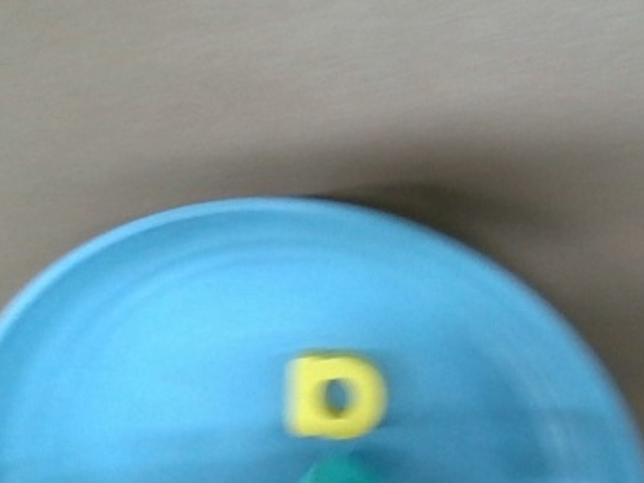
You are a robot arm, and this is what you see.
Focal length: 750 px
1. need width of the yellow letter at pixel [313, 372]
(in meters)
0.027
2. What's the distance to the yellow letter at pixel [313, 372] from the camera position, in meters?
0.203
3. In this picture, how far from the camera is the blue plate at pixel [121, 395], in meters?
0.216
